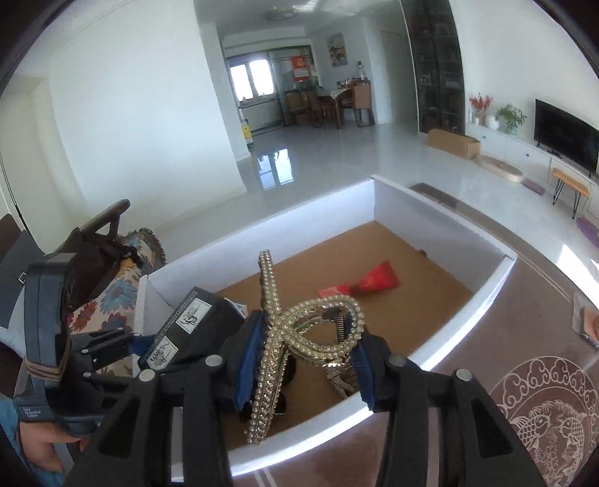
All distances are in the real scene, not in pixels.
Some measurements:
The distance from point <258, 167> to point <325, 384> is 2.86 meters.
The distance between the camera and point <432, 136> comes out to 2.27 meters.
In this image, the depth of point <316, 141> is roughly 3.34 meters.
